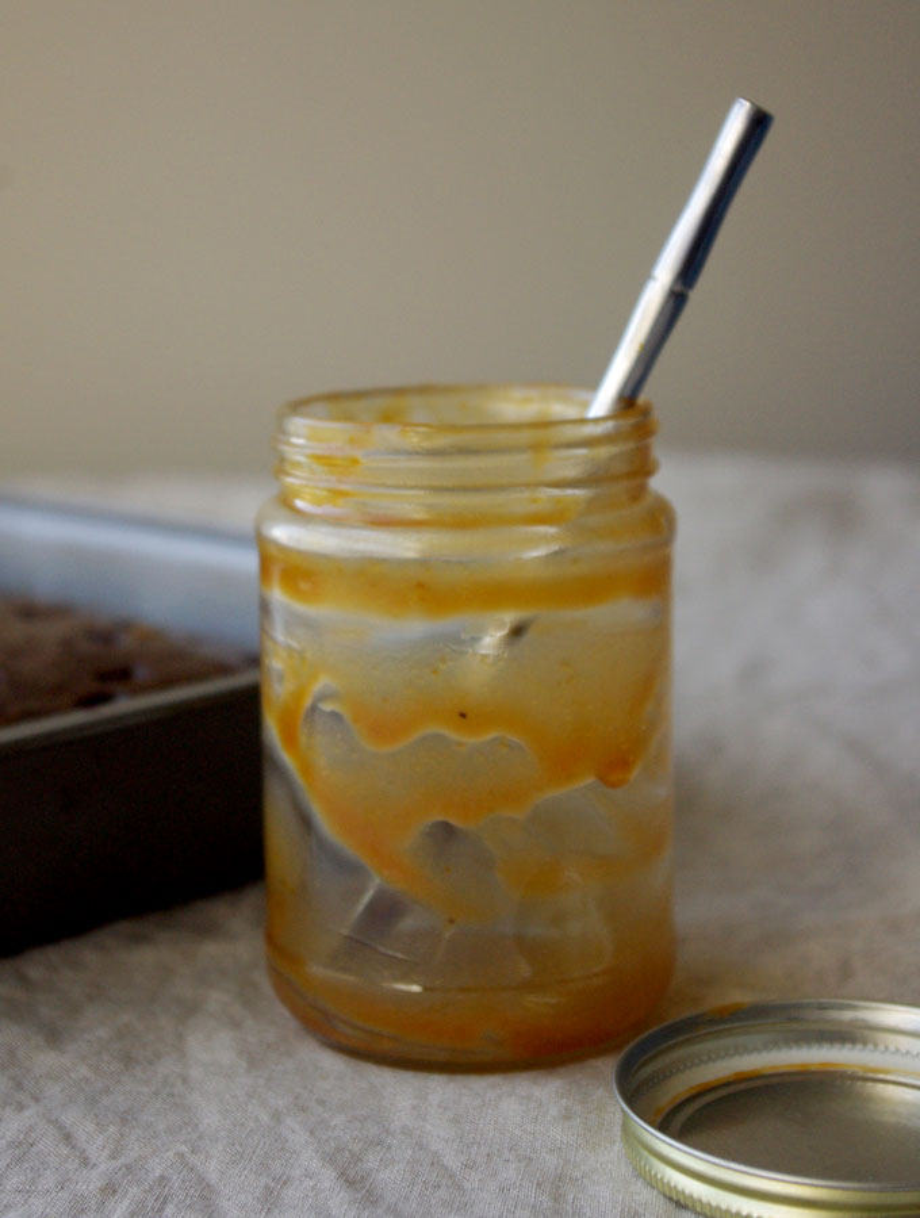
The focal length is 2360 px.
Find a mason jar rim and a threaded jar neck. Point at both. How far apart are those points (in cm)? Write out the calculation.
Mason jar rim: at (462, 395), depth ≈ 47.0 cm
Threaded jar neck: at (459, 455), depth ≈ 40.9 cm
Difference across the image ≈ 1.6 cm
Depth difference = 47.0 - 40.9 = 6.1 cm
Total distance = √(difference across the image² + depth difference²) = √(1.6² + 6.1²) = 6.3 cm
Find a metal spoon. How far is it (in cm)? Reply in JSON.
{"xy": [682, 257], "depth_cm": 41.5}
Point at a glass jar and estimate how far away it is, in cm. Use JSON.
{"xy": [464, 722], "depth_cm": 41.5}
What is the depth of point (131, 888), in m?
0.493
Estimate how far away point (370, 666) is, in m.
0.420
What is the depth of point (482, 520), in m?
0.413
